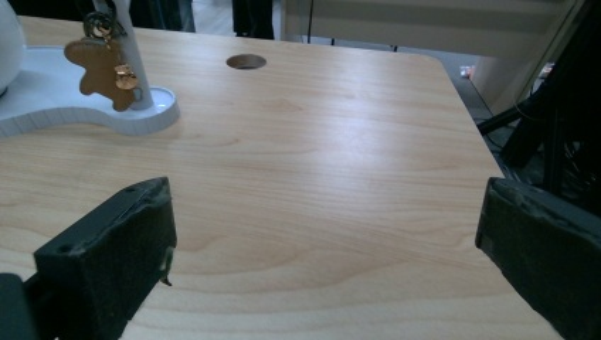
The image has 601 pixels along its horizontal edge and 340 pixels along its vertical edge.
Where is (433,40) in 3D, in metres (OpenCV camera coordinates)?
(0.607, -0.589, 1.396)

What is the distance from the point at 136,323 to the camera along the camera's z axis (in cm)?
14.5

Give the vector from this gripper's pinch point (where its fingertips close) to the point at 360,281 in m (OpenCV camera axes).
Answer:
(0.024, 0.054, 0.056)

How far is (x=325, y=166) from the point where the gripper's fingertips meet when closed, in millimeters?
127

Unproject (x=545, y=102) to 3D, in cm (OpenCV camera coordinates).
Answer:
(87.2, -23.8, 108.7)

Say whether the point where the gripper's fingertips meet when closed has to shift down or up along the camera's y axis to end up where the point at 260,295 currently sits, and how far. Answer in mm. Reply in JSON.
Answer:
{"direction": "down", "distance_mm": 59}

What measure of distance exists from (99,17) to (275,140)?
14.9 cm

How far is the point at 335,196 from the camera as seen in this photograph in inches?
8.49

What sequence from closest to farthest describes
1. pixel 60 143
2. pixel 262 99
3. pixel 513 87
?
1. pixel 60 143
2. pixel 262 99
3. pixel 513 87

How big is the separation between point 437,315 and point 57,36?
1.771ft

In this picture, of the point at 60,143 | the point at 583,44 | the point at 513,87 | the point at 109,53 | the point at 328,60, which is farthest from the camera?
the point at 513,87

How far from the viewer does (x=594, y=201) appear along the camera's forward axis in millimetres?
1022

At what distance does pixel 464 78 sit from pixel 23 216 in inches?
88.02

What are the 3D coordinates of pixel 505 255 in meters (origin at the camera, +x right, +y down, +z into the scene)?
(0.053, 0.022, 0.079)

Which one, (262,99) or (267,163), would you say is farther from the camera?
(262,99)

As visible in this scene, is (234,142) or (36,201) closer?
(36,201)

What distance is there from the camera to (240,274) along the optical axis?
0.548 feet

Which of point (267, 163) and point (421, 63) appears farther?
point (421, 63)

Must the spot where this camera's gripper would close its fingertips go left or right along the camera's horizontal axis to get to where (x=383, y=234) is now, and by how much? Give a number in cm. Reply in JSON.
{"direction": "right", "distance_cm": 4.3}

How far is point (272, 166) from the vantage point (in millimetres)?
235

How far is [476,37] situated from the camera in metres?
1.366

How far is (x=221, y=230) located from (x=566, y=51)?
132.9cm

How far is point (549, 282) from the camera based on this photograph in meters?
0.067

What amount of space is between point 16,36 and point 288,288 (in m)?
0.297

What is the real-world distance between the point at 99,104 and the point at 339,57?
0.283 meters

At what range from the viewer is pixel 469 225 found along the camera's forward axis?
0.202 m

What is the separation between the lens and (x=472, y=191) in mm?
227
